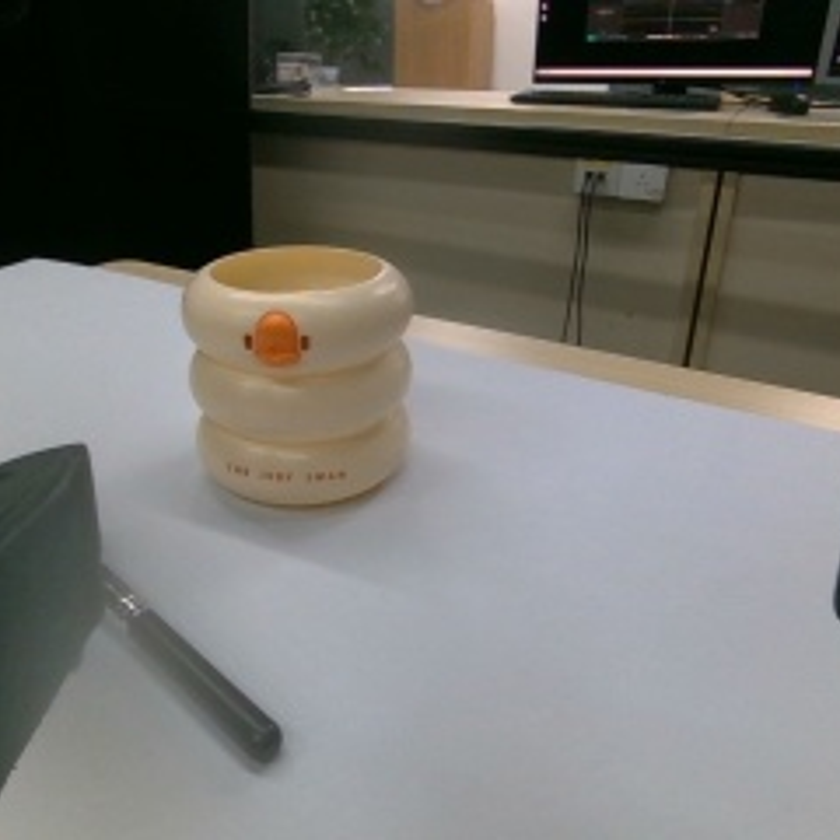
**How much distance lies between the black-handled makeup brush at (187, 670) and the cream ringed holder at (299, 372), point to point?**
Approximately 4.8 inches.

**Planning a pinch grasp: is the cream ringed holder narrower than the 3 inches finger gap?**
No.

